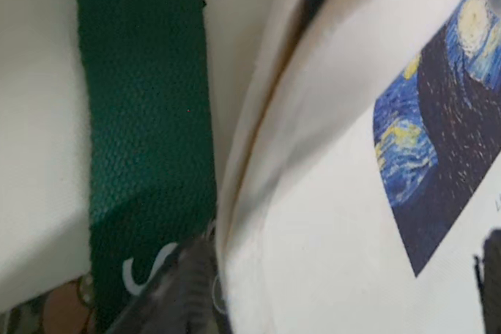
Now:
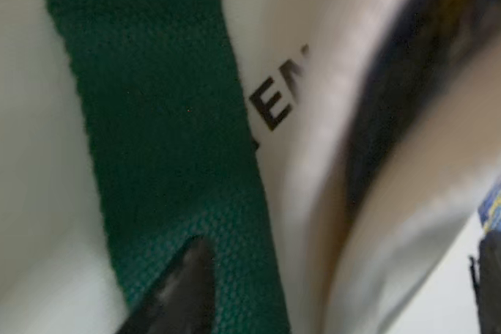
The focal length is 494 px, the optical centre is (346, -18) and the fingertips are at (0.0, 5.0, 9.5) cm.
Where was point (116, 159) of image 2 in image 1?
out of view
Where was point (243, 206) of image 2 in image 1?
[190, 45]
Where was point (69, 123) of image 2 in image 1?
out of view
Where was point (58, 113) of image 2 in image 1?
out of view
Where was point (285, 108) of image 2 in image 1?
out of view
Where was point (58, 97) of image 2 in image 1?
out of view
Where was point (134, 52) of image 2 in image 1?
out of view
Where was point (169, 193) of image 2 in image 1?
[130, 14]
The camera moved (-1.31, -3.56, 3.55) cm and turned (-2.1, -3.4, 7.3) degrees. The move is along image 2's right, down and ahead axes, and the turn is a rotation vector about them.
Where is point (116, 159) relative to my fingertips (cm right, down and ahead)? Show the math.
In image 1: out of view, so can't triangulate
Estimated depth ≈ 10.7 cm
Right of the camera ≈ -5.0 cm
Down from the camera ≈ 3.6 cm
Offset = (right, down, depth) − fingertips = (-5.0, 3.6, 10.7) − (0.0, 5.0, 9.5) = (-5.0, -1.4, 1.2) cm
If I closed now, would that point be between the fingertips? no
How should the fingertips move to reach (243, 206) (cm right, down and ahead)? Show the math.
In image 1: (190, 45)
Lens distortion: small
Corrected for the turn = (190, 45) rotated by (2.1, 3.4, -7.3) degrees = (230, 43)
Shift in y = 43 − 206 = -163 px
Pixels from centre = 43 − (-18) = 61 px
Depth = (focal length × move down − pixels from centre × move ahead) ÷ shift = (494 × (-3.56) − 61 × 3.55) ÷ (-163) = (-1758.64 − 216.55) ÷ (-163) = -1975.19 ÷ (-163) = 12.1 cm
Right of the camera ≈ -2.5 cm
Down from the camera ≈ 5.1 cm
Offset = (right, down, depth) − fingertips = (-2.5, 5.1, 12.1) − (0.0, 5.0, 9.5) = (-2.5, 0.1, 2.6) cm
If I closed now, would that point be between the fingertips? no
